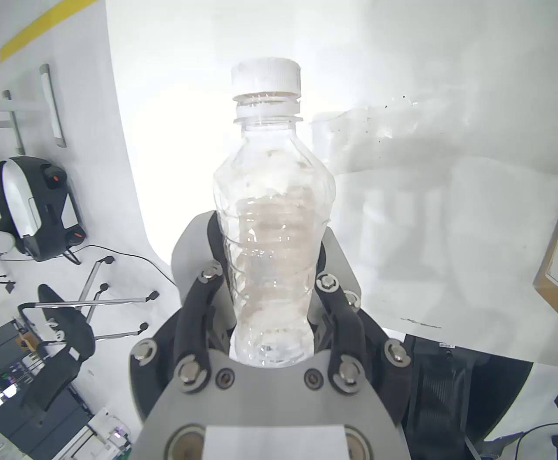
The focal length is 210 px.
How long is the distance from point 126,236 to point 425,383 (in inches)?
64.74

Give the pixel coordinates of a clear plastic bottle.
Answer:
(271,191)

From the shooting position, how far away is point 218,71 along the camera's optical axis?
0.184m

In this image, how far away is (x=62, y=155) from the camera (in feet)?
4.107

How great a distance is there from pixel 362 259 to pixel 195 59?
0.249 metres

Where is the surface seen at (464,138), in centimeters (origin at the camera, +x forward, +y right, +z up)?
(14.0, 13.9, 6.7)

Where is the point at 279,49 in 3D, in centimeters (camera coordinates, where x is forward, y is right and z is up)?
(16.1, 0.6, 14.8)

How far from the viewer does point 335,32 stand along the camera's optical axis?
144mm

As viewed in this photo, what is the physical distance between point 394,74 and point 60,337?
184.7 centimetres

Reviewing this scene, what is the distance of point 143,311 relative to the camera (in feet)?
5.055

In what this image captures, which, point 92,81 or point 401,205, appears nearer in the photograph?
point 401,205

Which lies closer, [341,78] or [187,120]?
[341,78]

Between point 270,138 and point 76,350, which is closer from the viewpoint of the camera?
point 270,138

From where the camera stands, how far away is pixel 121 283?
1.536 meters

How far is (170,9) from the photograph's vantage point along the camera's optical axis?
0.177m

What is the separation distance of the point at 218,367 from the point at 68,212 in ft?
6.265

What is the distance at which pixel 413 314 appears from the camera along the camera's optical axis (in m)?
0.200

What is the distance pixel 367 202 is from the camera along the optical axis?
7.15 inches
